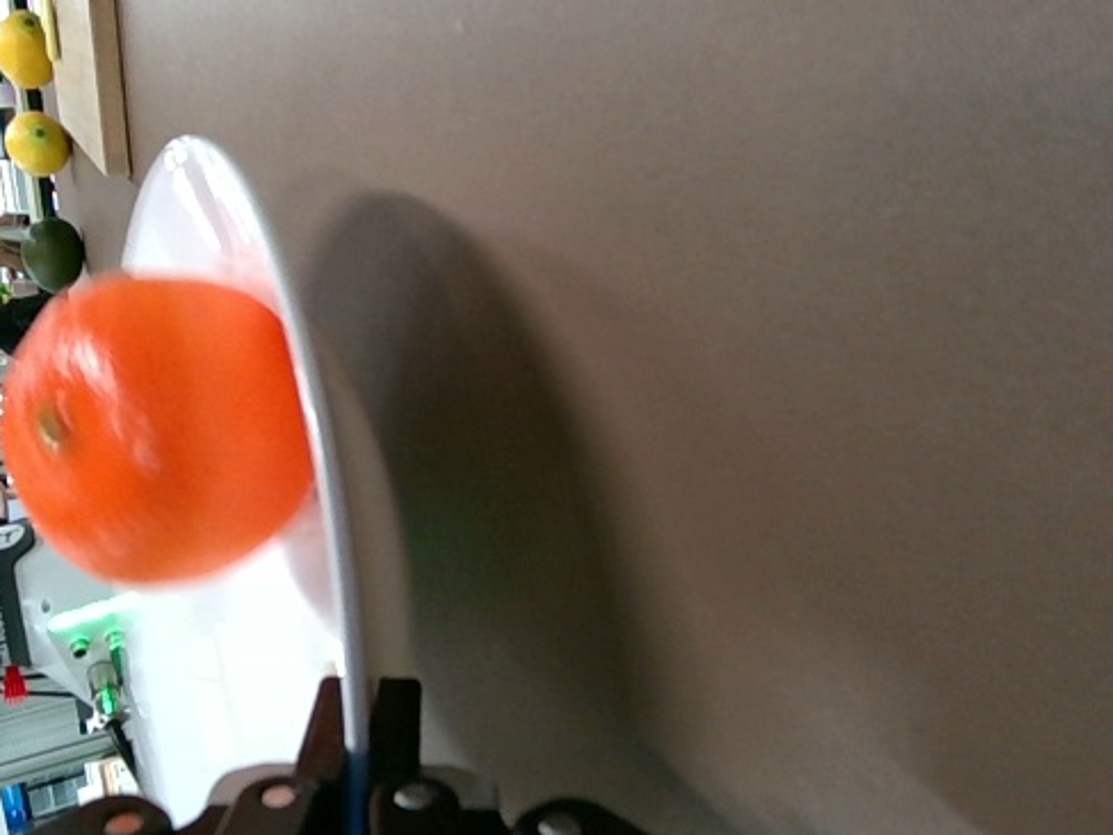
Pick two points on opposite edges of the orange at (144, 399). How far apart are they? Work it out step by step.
Actual size: about 6.9 cm
Opposite edges: (116, 271), (184, 579)
Size in pixels = sqrt((184 - 116)^2 + (579 - 271)^2) = 315 px
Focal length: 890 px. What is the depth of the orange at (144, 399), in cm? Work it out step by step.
Depth = focal length * actual size / size in pixels = 890 * 6.9 / 315 = 19.5 cm
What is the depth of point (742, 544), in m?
0.12
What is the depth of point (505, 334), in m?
0.17
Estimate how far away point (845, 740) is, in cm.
10.7
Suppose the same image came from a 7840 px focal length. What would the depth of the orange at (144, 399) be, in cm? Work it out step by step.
Depth = focal length * actual size / size in pixels = 7840 * 6.9 / 315 = 171.7 cm
